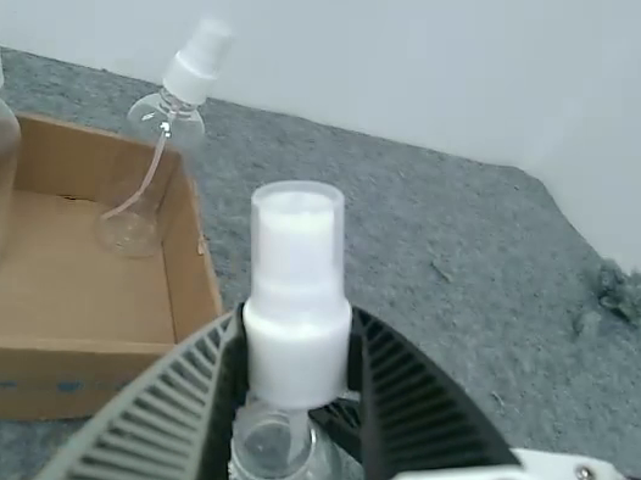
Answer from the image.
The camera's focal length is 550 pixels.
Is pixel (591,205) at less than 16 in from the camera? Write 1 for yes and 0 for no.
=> 0
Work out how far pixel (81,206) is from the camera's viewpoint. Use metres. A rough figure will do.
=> approximately 0.43 m
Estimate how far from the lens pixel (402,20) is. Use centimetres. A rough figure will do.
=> approximately 62 cm
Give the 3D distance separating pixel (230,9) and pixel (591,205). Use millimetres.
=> approximately 566 mm
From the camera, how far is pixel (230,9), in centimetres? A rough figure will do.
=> approximately 56 cm
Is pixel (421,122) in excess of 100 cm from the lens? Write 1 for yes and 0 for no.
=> 0
